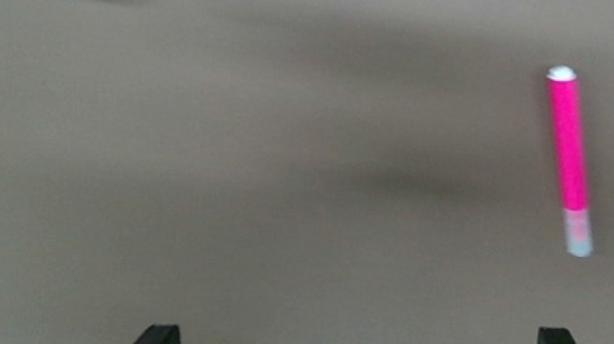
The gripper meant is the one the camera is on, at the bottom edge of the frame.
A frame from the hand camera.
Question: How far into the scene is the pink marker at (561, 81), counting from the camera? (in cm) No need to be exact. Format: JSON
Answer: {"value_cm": 38}

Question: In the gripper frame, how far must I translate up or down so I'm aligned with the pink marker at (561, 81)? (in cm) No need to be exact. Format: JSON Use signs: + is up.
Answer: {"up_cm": 6}

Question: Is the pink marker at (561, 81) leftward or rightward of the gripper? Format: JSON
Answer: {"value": "right"}

